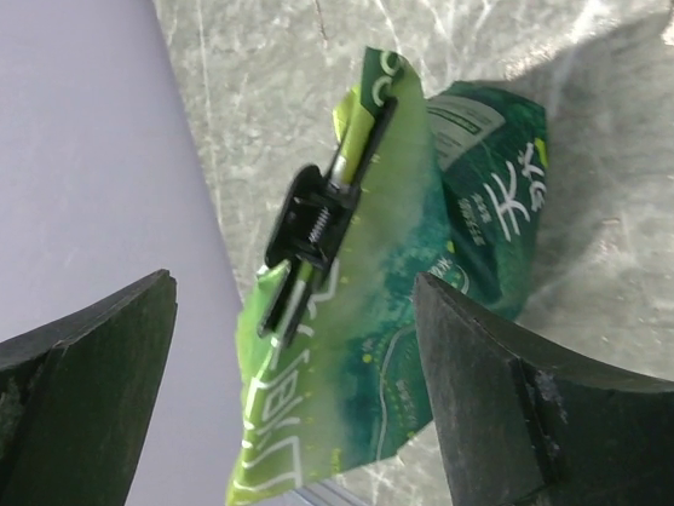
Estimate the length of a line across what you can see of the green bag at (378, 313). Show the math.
Real size ≈ 23.4 cm
Edge pixels: (298, 487), (485, 87)
Size in the image = sqrt((485 - 298)^2 + (487 - 87)^2) = 442 px
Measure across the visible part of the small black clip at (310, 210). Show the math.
Real size ≈ 2.4 cm
Edge pixels: (284, 200), (348, 226)
Size in the image = sqrt((348 - 284)^2 + (226 - 200)^2) = 69 px
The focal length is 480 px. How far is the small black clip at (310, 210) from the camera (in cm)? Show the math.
Depth = focal length * real size / size in the image = 480 * 2.4 / 69 = 16.7 cm
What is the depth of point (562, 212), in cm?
27.0
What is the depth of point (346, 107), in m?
0.156
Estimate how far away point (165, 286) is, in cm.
13.3
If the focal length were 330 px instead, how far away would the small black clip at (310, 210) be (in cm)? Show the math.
Depth = focal length * real size / size in the image = 330 * 2.4 / 69 = 11.5 cm
